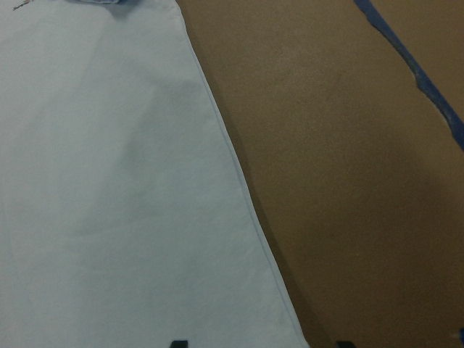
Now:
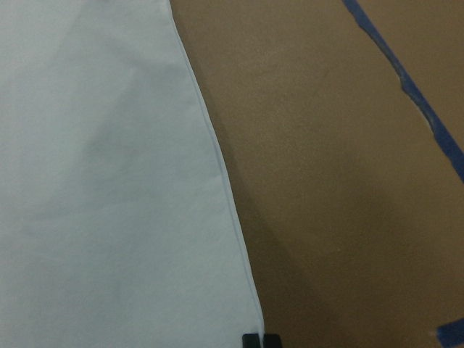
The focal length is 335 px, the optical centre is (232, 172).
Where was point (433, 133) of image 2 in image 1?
[452, 130]
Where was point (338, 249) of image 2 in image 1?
[357, 253]
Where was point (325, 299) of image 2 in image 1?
[345, 304]
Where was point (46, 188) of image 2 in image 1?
[82, 206]
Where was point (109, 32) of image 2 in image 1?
[129, 52]
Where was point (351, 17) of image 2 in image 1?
[362, 16]
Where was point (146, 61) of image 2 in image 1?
[165, 79]
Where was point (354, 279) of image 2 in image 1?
[373, 283]
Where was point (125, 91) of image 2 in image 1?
[146, 109]
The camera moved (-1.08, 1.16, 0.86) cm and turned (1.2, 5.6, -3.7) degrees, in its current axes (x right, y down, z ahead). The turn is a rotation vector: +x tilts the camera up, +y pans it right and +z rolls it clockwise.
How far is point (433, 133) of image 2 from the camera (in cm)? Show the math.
In image 1: (452, 130)
Lens distortion: small
Corrected for the turn = (452, 130) rotated by (-1.2, -5.6, 3.7) degrees = (409, 152)
Disparity in x = 409 - 433 = -24 px
Pixels from centre = 409 - 232 = 177 px
Depth = (focal length * move right - pixels from centre * move ahead) / disparity = (335 * (-1.08) - 177 * 0.86) / (-24) = (-361.8 - 152.22) / (-24) = -514.02 / (-24) = 21.4 cm
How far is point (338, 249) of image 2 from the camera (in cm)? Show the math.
In image 1: (357, 253)
Lens distortion: small
Corrected for the turn = (357, 253) rotated by (-1.2, -5.6, 3.7) degrees = (316, 265)
Disparity in x = 316 - 338 = -22 px
Pixels from centre = 316 - 232 = 84 px
Depth = (focal length * move right - pixels from centre * move ahead) / disparity = (335 * (-1.08) - 84 * 0.86) / (-22) = (-361.8 - 72.24) / (-22) = -434.04 / (-22) = 19.7 cm
